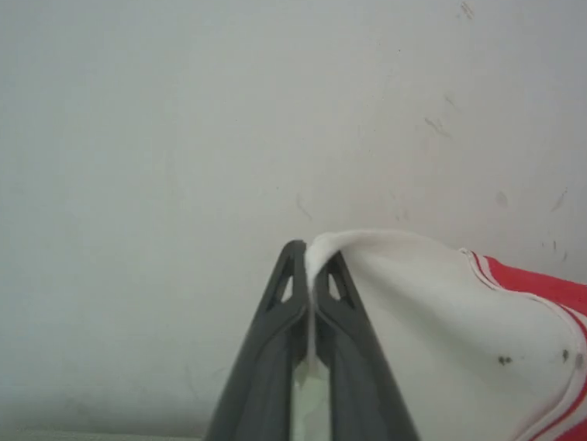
The 3D distance between the point at (262, 144) and the point at (429, 71) comes to 16.0 centimeters.
The 3D distance between the point at (20, 134) and the white wall @ (139, 81) comes to 12.7 centimeters.
The 3D distance between the point at (340, 217) and the point at (194, 385) comes to 29.4 centimeters.
The 3D distance between the point at (550, 37) and the point at (119, 11) comes to 35.6 centimeters.
